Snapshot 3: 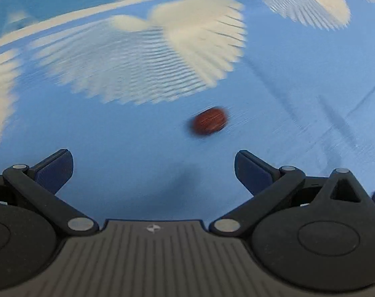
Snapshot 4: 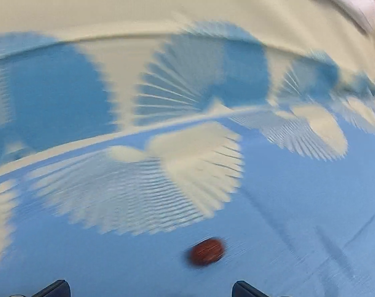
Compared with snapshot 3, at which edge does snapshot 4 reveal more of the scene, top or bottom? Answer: Top.
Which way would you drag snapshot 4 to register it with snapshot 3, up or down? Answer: Up.
